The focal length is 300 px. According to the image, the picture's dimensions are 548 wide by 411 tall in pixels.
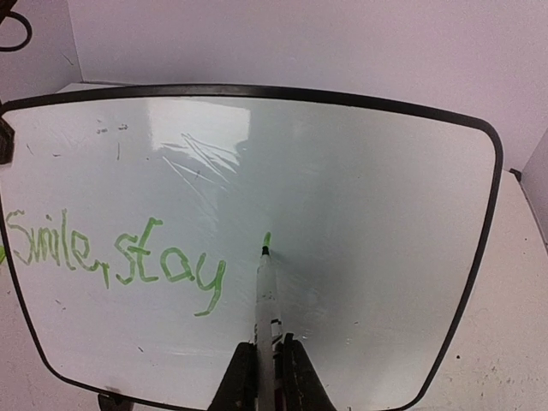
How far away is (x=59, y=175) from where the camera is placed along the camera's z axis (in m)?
0.128

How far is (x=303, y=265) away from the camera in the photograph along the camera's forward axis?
13.9 cm

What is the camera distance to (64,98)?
0.374ft

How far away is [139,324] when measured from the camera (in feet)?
0.493

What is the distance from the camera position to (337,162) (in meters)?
0.125

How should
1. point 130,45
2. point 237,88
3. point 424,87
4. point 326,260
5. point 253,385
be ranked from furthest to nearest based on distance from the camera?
point 130,45 → point 424,87 → point 326,260 → point 237,88 → point 253,385

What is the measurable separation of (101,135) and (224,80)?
1.746ft

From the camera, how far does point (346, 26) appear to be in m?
0.437

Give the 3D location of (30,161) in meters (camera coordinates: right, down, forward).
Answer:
(-0.131, -0.026, 0.125)

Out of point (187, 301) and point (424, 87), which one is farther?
point (424, 87)

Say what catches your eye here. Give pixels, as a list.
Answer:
- slim white marker (264,291)

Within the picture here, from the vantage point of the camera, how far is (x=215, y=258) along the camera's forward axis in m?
0.138

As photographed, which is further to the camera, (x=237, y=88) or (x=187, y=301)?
(x=187, y=301)

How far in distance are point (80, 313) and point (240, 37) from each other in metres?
0.547

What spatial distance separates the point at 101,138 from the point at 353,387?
0.679ft

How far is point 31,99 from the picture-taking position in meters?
0.114

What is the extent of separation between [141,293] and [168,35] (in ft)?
2.005

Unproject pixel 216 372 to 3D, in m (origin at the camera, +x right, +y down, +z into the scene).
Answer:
(-0.032, 0.101, 0.161)
